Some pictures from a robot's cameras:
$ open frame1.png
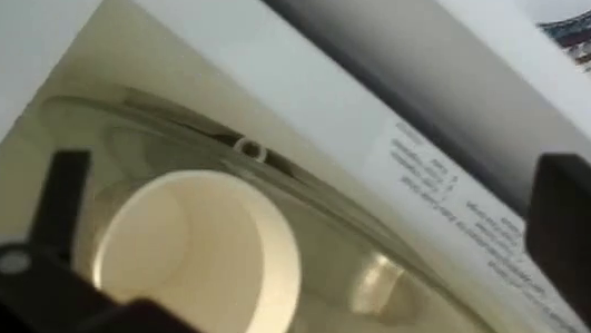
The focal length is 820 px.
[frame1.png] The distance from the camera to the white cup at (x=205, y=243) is 38.4 cm.
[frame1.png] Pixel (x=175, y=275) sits 39.6 cm from the camera.
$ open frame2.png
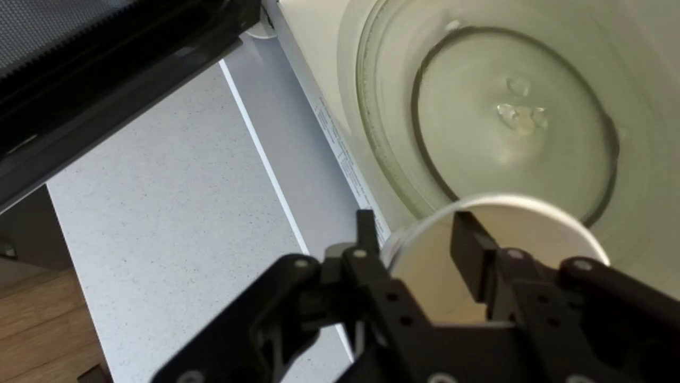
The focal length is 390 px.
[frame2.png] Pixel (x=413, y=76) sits 29.4 cm from the camera.
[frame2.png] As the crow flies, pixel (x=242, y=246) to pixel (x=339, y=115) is 57.5 cm.
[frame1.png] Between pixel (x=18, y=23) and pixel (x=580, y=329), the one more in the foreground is pixel (x=18, y=23).
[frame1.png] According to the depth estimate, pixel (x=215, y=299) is 38.6 cm from the camera.
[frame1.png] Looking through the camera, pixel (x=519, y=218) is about 35.1 cm away.
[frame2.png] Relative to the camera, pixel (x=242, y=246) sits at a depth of 78.7 cm.
